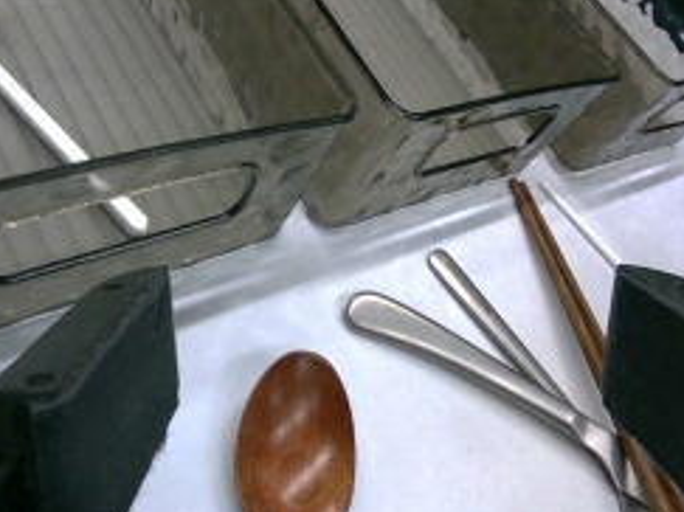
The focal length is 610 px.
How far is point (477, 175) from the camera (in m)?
0.310
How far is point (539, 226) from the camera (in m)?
0.327
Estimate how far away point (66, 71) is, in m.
0.256
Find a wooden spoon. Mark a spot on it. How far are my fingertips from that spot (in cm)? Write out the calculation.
Where the fingertips would meet: pixel (394, 299), depth ≈ 11.4 cm
Wooden spoon: pixel (296, 443), depth ≈ 20.0 cm
Forward = object depth - fingertip depth = 20.0 - 11.4 = 8.6 cm
Right of the fingertips ≈ -2.5 cm
Down from the fingertips ≈ 5.3 cm
Total distance = sqrt(forward^2 + right^2 + down^2) = sqrt(8.6^2 + (-2.5)^2 + 5.3^2) = 10.4 cm
